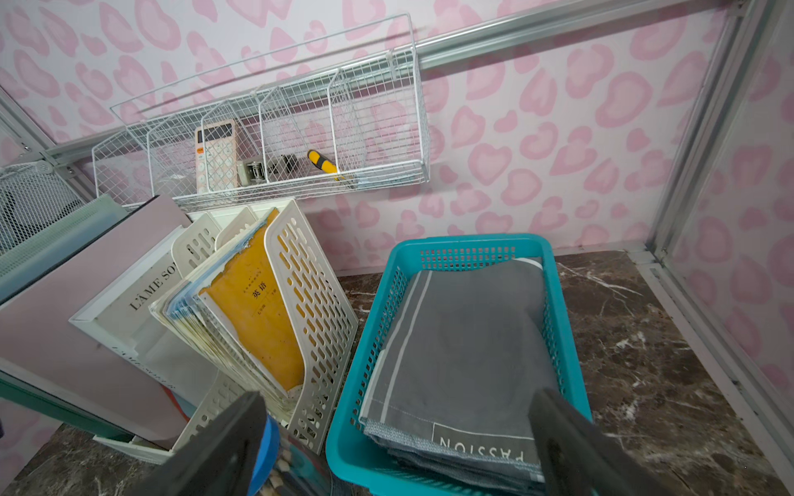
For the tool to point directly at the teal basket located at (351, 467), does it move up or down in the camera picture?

down

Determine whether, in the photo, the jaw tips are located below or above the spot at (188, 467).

above

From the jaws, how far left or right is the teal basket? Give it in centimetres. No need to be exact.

4 left

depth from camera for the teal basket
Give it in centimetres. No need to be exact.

28

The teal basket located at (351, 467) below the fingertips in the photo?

yes

